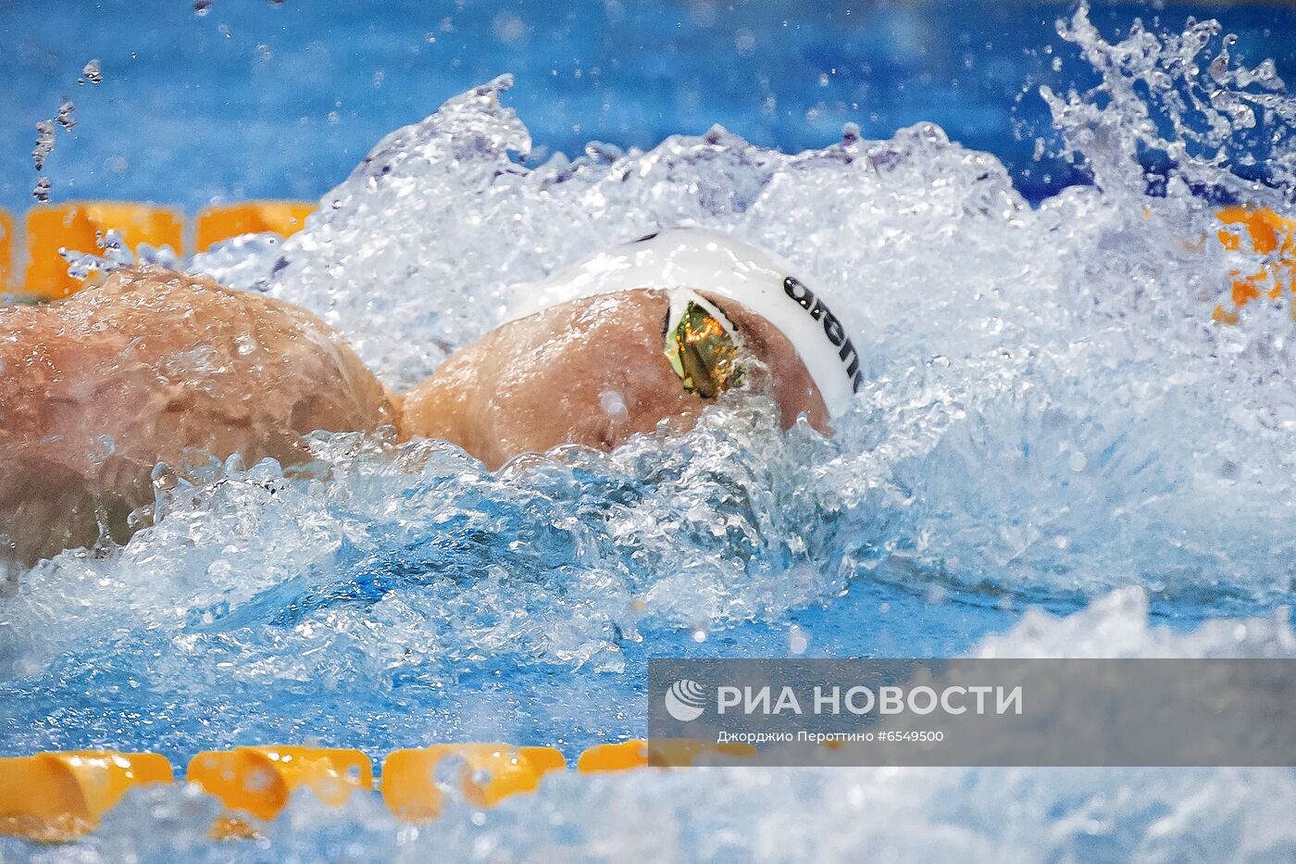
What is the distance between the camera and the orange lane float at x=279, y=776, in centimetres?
93.7
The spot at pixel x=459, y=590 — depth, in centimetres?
107.6
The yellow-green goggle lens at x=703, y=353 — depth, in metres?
1.130
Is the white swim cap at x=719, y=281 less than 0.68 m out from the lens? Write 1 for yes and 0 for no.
0
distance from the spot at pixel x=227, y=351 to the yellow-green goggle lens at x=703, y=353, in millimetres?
287
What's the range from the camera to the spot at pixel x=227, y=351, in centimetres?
105.5
